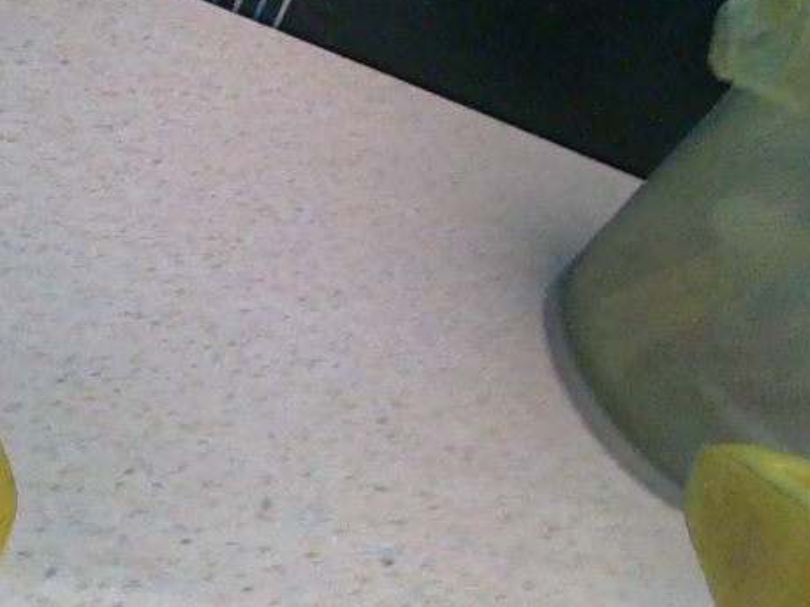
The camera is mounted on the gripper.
the bin at (x=761, y=315) left or right of hand = Right.
the bin at (x=761, y=315) distance along gripper axis = 225 millimeters.
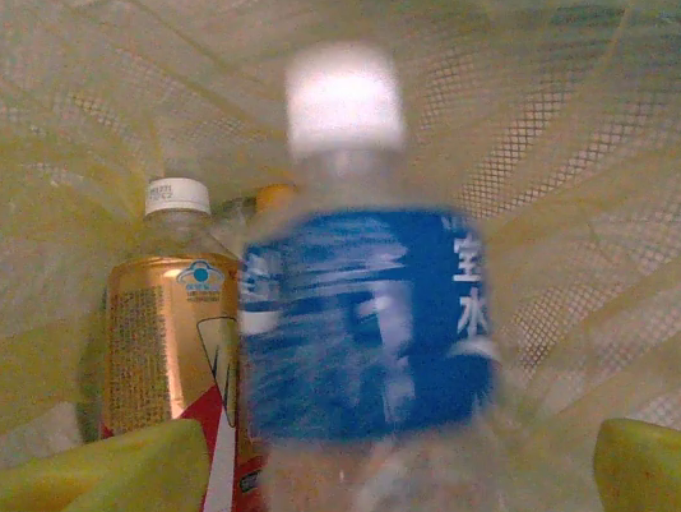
the bin at (x=645, y=125) left or right of hand = Right.
the bin at (x=645, y=125) distance along gripper axis = 67 millimeters.
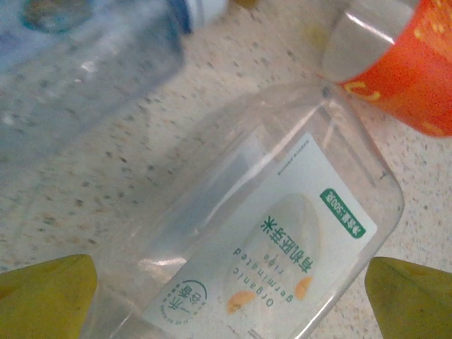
the orange-labelled bottle at (x=409, y=70) left or right of hand = Right.
the orange-labelled bottle at (x=409, y=70) distance along gripper axis = 61 millimeters.
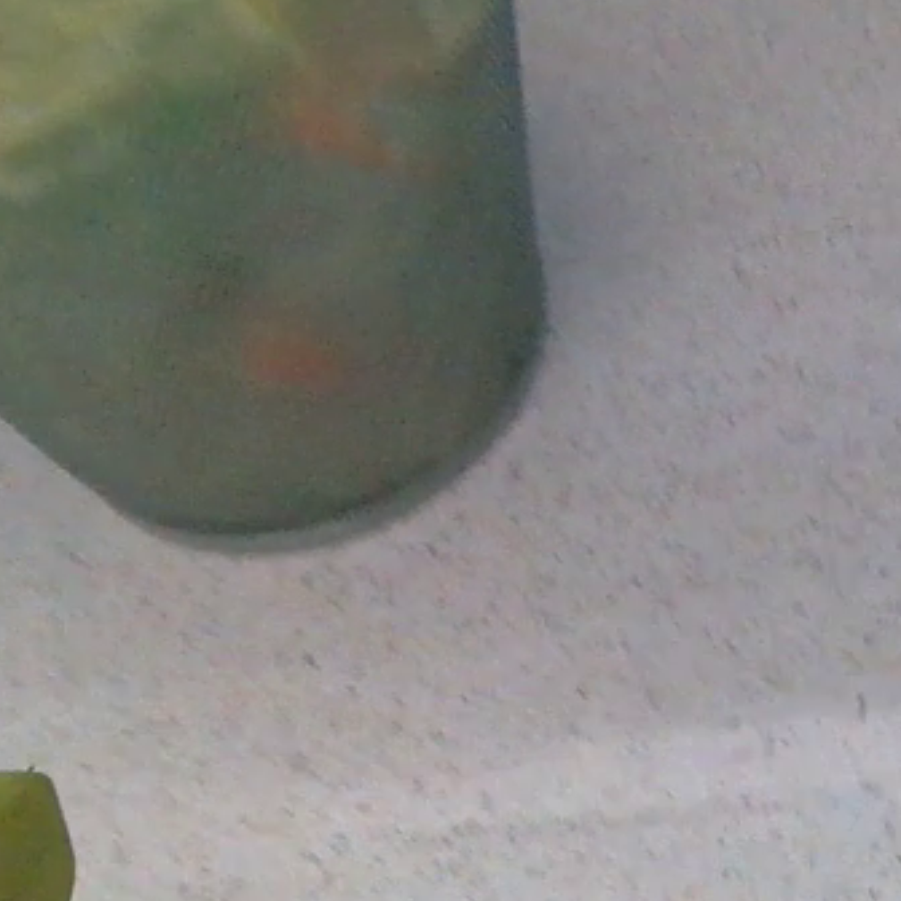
the bin at (x=164, y=293) left or right of hand = Left.
the bin at (x=164, y=293) distance along gripper axis = 182 millimeters.
